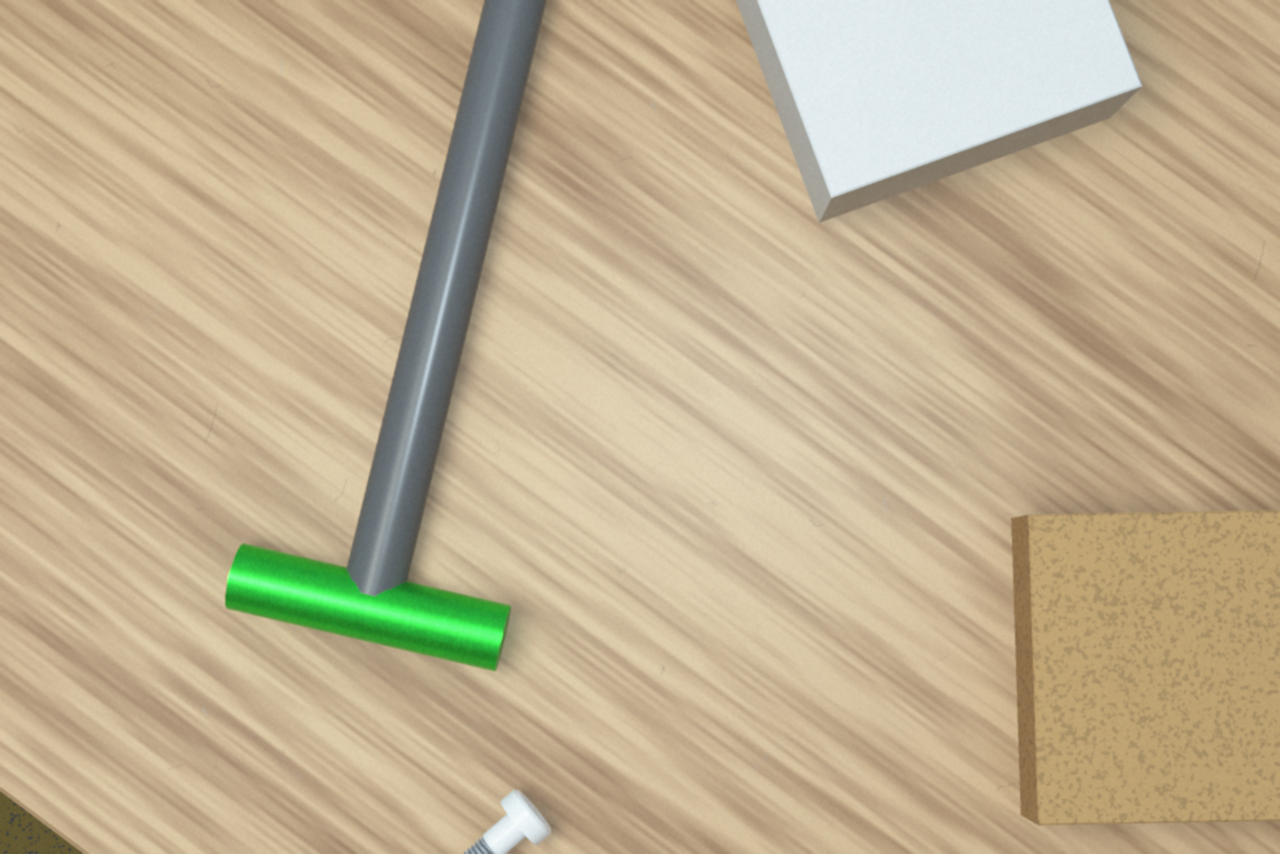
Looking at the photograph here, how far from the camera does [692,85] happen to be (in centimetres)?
87.5

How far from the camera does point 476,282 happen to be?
85.1 cm

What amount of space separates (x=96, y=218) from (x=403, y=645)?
0.218 metres

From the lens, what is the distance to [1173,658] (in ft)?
2.682

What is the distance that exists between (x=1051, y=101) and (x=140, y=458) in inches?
15.37

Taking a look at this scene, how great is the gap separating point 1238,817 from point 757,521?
219 millimetres

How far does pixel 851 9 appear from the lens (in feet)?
2.689

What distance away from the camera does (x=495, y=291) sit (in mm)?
867

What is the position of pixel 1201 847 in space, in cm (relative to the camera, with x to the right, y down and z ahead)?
(22.6, 16.9, 85.0)

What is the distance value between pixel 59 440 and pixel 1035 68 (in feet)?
1.370

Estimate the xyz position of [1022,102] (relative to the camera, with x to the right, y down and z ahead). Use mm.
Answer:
(148, -125, 817)

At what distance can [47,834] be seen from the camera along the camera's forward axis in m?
1.588

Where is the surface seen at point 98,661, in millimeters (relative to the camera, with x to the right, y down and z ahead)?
(-219, 95, 855)

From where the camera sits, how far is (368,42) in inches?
34.47

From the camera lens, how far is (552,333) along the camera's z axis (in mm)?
866

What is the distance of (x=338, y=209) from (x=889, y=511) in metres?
0.257

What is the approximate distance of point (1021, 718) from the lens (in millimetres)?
845

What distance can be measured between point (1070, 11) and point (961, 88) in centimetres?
5.2
